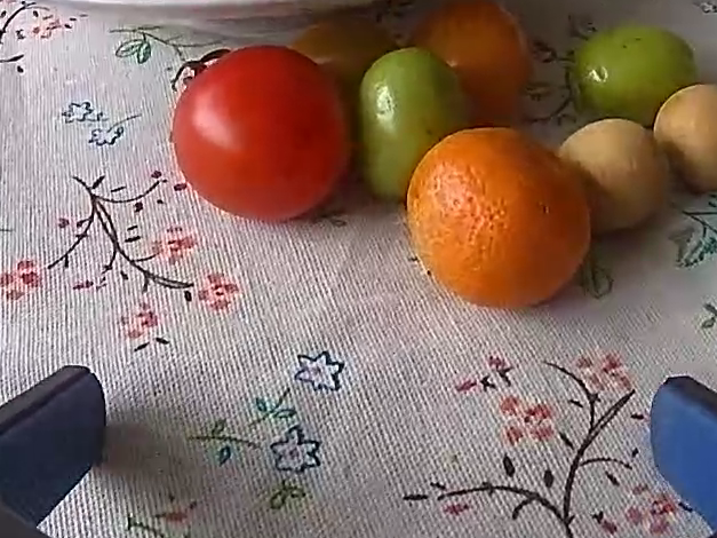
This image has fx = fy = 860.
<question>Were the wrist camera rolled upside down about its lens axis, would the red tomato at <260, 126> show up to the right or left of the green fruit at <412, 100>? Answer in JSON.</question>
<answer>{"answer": "right"}</answer>
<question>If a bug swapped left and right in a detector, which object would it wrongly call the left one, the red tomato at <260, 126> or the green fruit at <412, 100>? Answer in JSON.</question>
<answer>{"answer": "the green fruit"}</answer>
